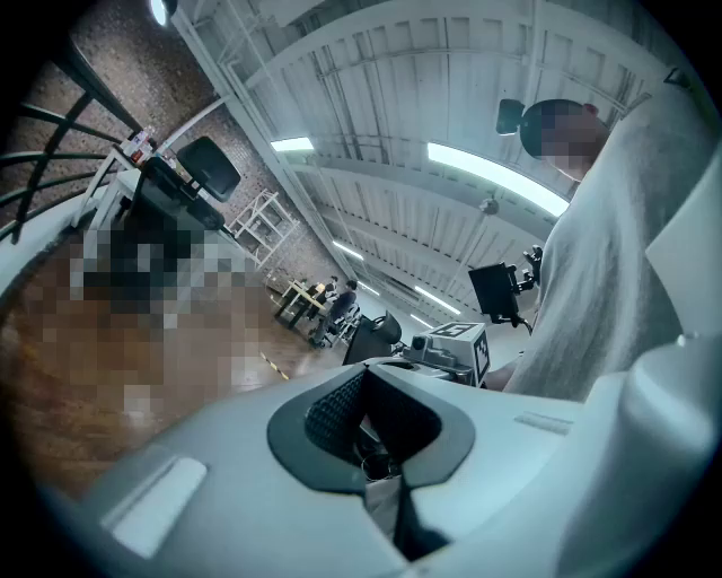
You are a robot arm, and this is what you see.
At what distance from the camera does point column 282, row 338 appear in centimeters?
=> About 257 cm
In this image, which is closer: point column 406, row 296 or point column 403, row 156?
=> Point column 403, row 156
Point column 346, row 148 is it farther from camera than point column 358, row 260? Return a boolean.
=> False
What distance separates point column 270, row 182 from the camera in centimeters?
=> About 338 cm
